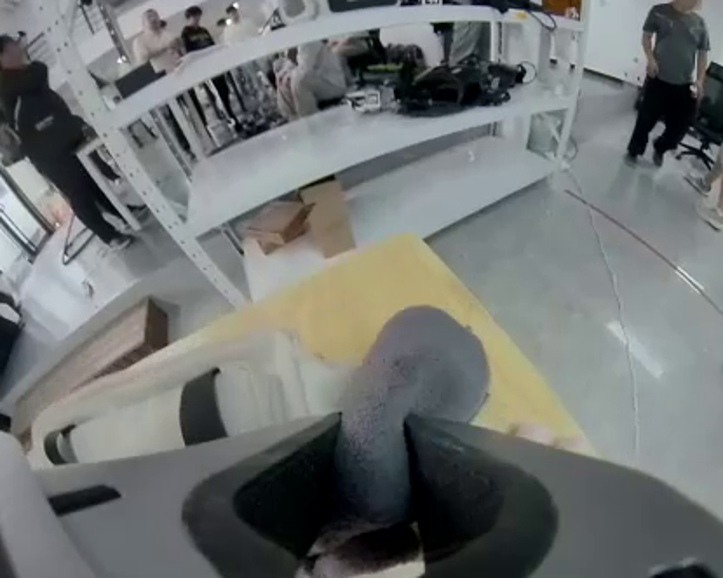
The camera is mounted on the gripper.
closest between the bag located at 194,403 and the point at 255,228 = bag located at 194,403
farther target (the point at 600,437, the rolled grey cloth located at 405,378) = point at 600,437
the point at 286,368 observed depth (inches) = 6.9
camera range to the point at 495,94 (inches) = 36.5
distance camera to the point at 575,288 (inches) = 40.5
camera-to-point at 452,195 distance (inches) = 51.5
